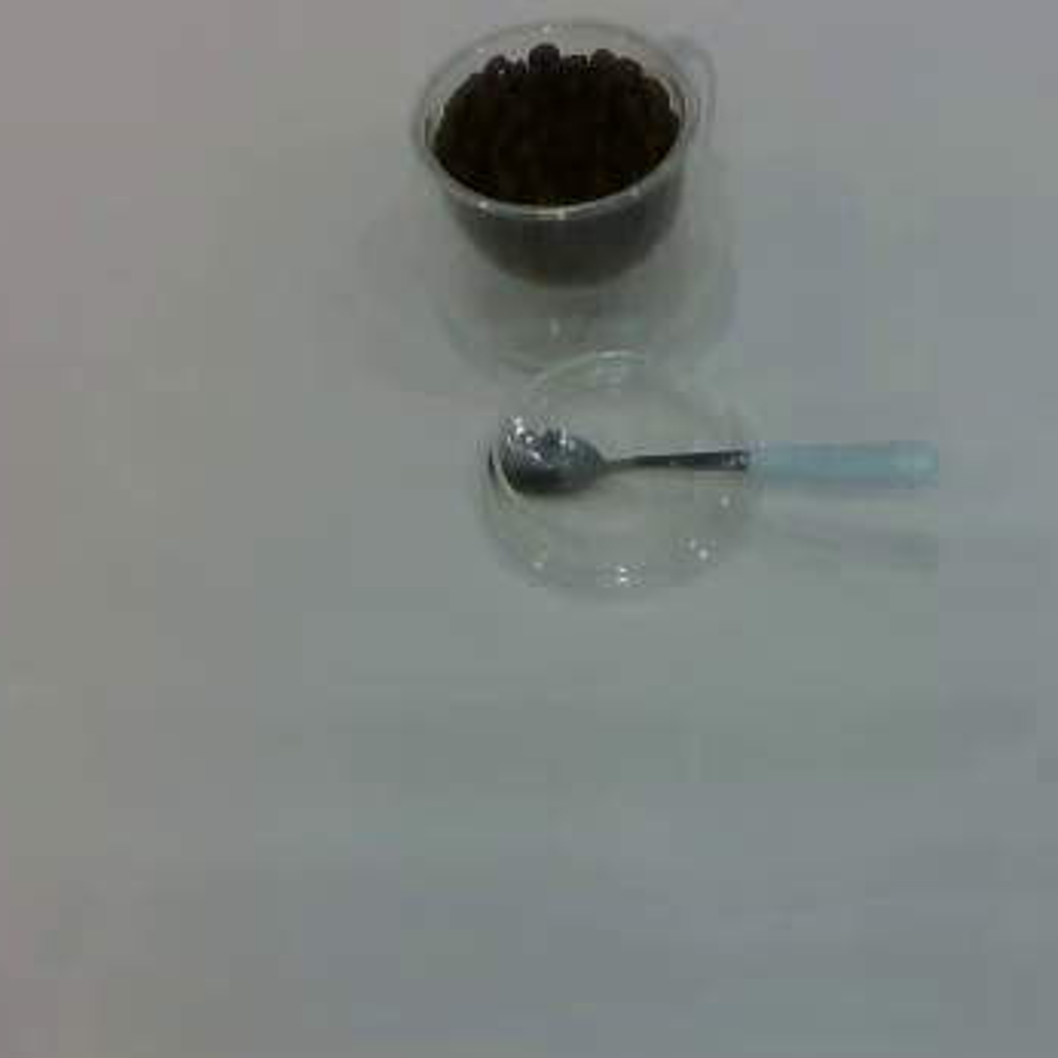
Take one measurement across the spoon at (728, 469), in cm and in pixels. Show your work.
Physical size ≈ 13.8 cm
Edge pixels: (499, 454), (932, 483)
Size in the image = √((932 − 499)² + (483 − 454)²) = 434 px
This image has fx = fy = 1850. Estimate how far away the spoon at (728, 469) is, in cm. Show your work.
Depth = focal length × physical size ÷ size in the image = 1850 × 13.8 ÷ 434 = 58.8 cm
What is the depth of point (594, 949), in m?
0.51
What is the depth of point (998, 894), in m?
0.51
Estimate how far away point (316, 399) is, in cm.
61.4
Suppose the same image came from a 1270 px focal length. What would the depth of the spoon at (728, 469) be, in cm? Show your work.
Depth = focal length × physical size ÷ size in the image = 1270 × 13.8 ÷ 434 = 40.4 cm
